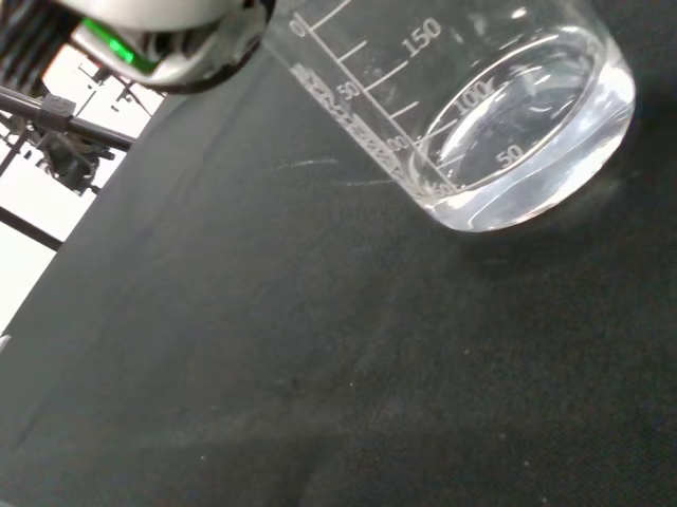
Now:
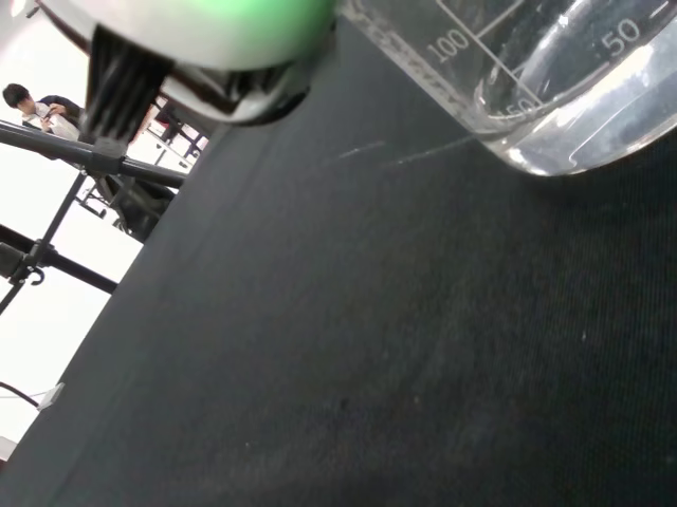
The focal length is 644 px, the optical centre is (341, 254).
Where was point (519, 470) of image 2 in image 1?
[417, 437]
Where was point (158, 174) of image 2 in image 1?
[105, 135]
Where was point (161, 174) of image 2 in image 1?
[108, 136]
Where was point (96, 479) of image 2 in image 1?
[61, 427]
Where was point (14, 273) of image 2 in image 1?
out of view
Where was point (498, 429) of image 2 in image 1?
[406, 409]
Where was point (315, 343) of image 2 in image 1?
[272, 331]
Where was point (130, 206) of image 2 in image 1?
[58, 148]
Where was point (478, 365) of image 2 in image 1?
[397, 364]
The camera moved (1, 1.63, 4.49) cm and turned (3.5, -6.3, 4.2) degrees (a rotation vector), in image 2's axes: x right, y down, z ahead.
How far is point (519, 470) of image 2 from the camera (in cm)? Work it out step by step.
Same point in image 1: (417, 437)
Lens distortion: small
With the camera's turn undone = (417, 437) rotated by (-3.5, 6.3, -4.2) degrees = (508, 476)
Shift in x = 508 − 519 = -11 px
Pixels from centre = 508 − 341 = 167 px
Depth = (focal length × move right − pixels from centre × move ahead) / shift = (644 × 1 − 167 × 4.49) / (-11) = (644 − 749.83) / (-11) = -105.83 / (-11) = 9.6 cm
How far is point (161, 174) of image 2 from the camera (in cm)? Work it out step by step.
Same point in image 1: (108, 136)
Lens distortion: small
With the camera's turn undone = (108, 136) rotated by (-3.5, 6.3, -4.2) degrees = (181, 194)
Shift in x = 181 − 161 = 20 px
Pixels from centre = 181 − 341 = -160 px
Depth = (focal length × move right − pixels from centre × move ahead) / shift = (644 × 1 − (-160) × 4.49) / 20 = (644 − (-718.4)) / 20 = 1362.4 / 20 = 68.1 cm
